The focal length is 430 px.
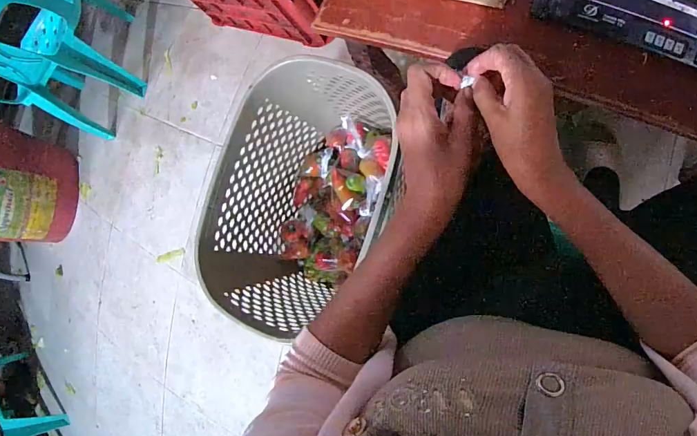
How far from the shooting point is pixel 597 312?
1.064 feet

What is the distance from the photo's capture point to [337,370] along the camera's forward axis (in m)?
0.38

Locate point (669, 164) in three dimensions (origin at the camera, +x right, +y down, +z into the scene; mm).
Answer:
(756, -119, 797)

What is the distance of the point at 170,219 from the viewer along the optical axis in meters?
1.28

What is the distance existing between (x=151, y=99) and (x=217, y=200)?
0.88 m

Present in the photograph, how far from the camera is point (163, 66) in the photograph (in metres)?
1.39

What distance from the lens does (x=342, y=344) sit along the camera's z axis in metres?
0.39

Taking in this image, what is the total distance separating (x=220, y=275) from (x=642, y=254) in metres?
0.68

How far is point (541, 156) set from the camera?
1.027ft

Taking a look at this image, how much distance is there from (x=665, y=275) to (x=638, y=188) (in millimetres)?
651

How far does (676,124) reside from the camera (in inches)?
18.50

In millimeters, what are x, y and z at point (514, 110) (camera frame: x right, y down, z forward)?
(131, -87, 314)

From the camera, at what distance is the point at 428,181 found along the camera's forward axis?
357 millimetres

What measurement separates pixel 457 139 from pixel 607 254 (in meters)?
0.17

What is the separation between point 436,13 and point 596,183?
1.821ft

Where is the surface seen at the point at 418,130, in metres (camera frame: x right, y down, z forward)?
(0.057, -0.073, 0.343)

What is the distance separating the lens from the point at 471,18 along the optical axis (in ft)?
1.86
